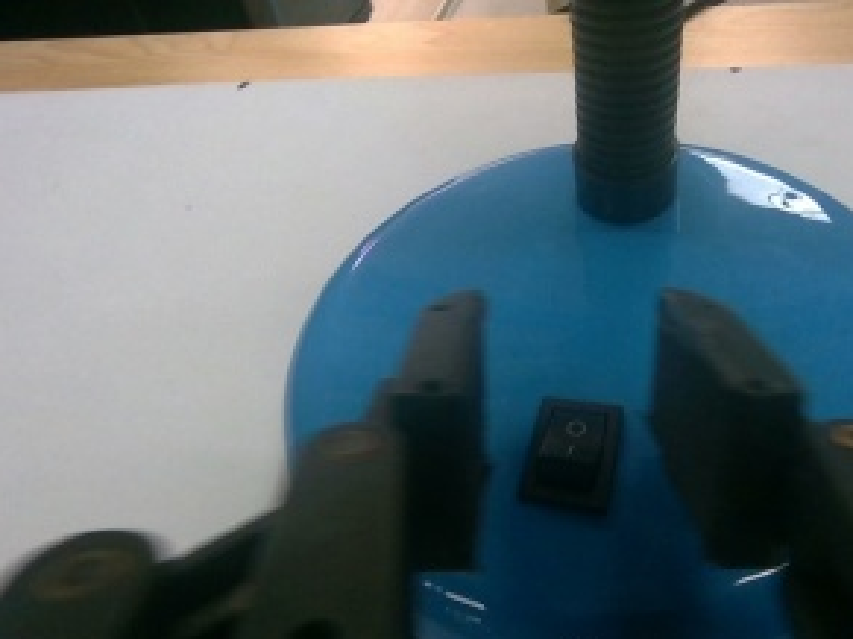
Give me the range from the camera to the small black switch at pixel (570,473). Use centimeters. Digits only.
10.9
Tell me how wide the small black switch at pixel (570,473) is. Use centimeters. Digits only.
1.4
